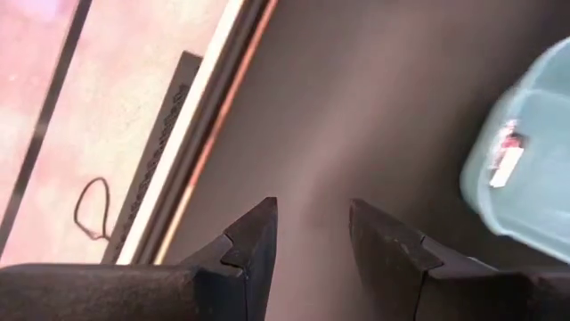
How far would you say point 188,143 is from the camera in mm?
312

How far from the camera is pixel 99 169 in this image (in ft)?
4.55

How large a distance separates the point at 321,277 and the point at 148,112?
128.0 centimetres

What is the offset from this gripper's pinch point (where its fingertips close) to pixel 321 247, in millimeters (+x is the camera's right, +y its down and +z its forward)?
(24, 67, 187)

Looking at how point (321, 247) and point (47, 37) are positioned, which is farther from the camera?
point (47, 37)

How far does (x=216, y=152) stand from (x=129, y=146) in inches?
48.00

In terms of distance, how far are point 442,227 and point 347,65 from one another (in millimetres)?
184

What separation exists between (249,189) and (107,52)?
1468 millimetres

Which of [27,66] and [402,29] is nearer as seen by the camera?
[402,29]

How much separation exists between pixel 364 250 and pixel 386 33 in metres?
0.26

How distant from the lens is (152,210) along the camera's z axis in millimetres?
315

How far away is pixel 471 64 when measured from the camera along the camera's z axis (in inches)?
10.60

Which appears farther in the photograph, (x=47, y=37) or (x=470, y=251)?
(x=47, y=37)

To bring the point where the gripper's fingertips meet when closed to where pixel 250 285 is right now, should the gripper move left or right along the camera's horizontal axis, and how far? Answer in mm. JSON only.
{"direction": "left", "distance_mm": 18}

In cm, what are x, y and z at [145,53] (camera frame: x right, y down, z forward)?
(-66.0, -50.9, 133.1)

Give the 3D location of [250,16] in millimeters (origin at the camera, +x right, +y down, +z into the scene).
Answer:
(-39, -157, 306)

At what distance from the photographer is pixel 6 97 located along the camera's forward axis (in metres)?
1.53

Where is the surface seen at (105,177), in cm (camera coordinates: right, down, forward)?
(-87.4, 6.9, 137.5)

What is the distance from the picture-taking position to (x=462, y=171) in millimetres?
267

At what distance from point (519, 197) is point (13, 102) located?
83.70 inches

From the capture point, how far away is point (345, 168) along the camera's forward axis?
0.29 metres

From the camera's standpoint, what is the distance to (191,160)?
31.6 cm

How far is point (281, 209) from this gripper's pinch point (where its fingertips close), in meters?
0.20

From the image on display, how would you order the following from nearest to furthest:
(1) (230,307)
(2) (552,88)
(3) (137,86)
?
(1) (230,307)
(2) (552,88)
(3) (137,86)

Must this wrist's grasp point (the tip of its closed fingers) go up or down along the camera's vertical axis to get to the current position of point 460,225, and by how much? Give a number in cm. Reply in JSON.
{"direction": "down", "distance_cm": 3.9}

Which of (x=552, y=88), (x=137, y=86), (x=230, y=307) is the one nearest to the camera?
(x=230, y=307)

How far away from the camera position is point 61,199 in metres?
1.44
